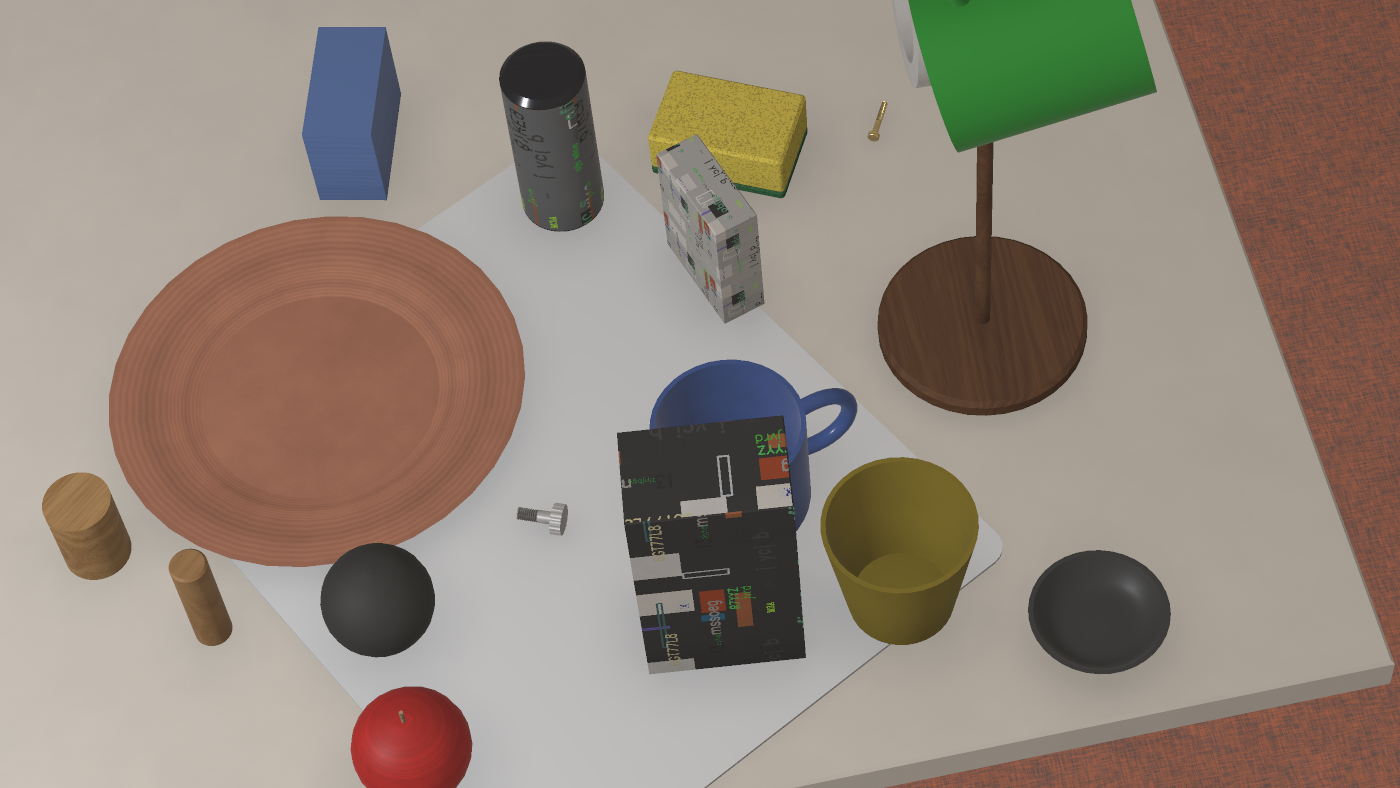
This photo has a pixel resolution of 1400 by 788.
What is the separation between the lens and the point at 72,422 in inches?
77.32

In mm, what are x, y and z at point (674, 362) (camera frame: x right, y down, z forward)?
(-16, -20, 1956)

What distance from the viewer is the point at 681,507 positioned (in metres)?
1.697

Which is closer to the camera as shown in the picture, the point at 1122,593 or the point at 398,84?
the point at 1122,593

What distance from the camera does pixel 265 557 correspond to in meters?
1.881

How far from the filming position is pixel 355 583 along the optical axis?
1808mm

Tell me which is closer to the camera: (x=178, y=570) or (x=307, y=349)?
(x=178, y=570)

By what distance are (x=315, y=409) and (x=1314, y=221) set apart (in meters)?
1.313

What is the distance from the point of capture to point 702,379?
1868 mm

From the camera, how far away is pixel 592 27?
2111 mm

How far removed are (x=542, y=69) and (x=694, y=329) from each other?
189 mm

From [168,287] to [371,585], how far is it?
29.8 cm

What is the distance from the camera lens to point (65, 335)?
200.1cm

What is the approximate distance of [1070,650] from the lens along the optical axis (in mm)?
1825

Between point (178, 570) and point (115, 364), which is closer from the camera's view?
point (178, 570)

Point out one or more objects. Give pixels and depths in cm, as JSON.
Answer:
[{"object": "sponge", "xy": [734, 128], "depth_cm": 200.8}, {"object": "ball", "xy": [377, 600], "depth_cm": 180.5}]

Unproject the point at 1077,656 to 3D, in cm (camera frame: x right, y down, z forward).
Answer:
(21.9, 15.2, 182.2)

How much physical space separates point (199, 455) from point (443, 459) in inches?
6.00
